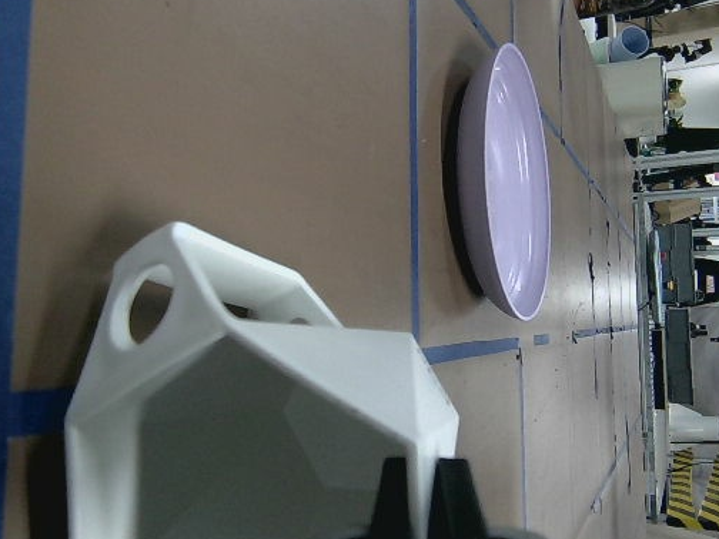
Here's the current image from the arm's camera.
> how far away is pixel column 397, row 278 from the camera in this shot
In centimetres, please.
33.6 centimetres
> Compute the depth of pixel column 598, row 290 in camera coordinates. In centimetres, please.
106.2 centimetres
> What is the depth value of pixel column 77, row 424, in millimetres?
149 millimetres
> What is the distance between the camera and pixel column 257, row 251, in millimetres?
228 millimetres
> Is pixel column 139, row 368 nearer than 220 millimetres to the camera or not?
Yes
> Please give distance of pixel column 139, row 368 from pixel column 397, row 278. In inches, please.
8.0 inches
